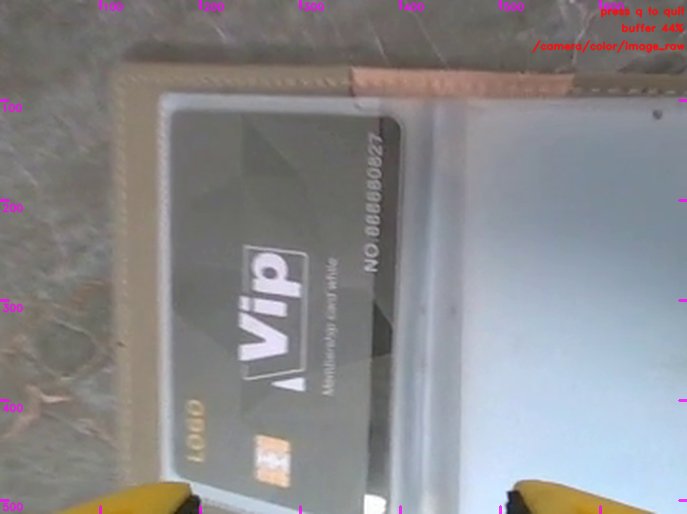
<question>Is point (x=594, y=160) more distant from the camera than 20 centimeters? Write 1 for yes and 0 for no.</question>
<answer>0</answer>
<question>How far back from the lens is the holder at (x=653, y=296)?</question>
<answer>Around 12.4 centimeters</answer>
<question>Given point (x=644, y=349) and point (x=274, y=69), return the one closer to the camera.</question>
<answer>Point (x=644, y=349)</answer>
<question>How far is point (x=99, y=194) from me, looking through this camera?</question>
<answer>Around 18.3 centimeters</answer>
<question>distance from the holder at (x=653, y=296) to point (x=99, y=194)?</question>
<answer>Around 12.9 centimeters</answer>
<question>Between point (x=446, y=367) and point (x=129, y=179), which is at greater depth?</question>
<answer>Point (x=129, y=179)</answer>
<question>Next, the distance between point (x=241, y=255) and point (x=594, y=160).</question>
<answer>Around 7.4 centimeters</answer>
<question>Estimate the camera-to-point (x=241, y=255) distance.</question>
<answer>Around 15.8 centimeters</answer>
